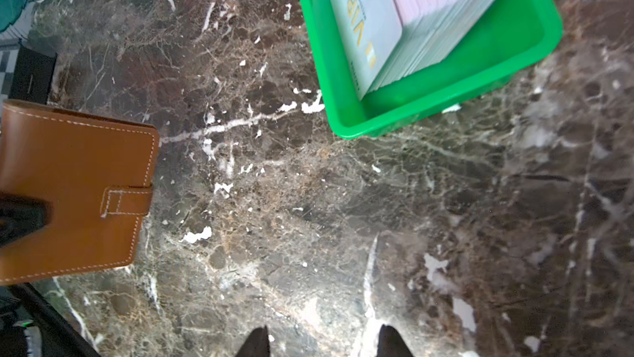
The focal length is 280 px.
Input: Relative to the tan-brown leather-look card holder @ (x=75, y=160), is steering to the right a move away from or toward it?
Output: Away from.
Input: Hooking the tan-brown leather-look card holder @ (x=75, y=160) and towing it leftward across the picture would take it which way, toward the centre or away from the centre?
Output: Away from the centre.
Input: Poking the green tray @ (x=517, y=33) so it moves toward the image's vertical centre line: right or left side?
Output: Right.
